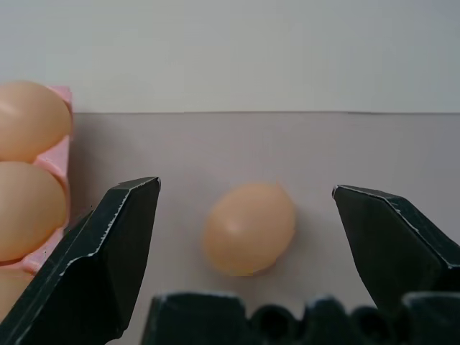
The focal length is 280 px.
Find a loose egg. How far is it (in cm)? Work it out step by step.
Position in the image: (249, 227)
Endpoints: (205, 229), (294, 229)
Span in pixels = 294 - 205 = 89 px
Physical span ~ 3.8 cm
Distance = focal length * physical span / span in pixels = 280 * 3.8 / 89 = 12.0 cm
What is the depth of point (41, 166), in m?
0.121
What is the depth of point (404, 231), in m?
0.065
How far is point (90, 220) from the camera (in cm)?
6.3
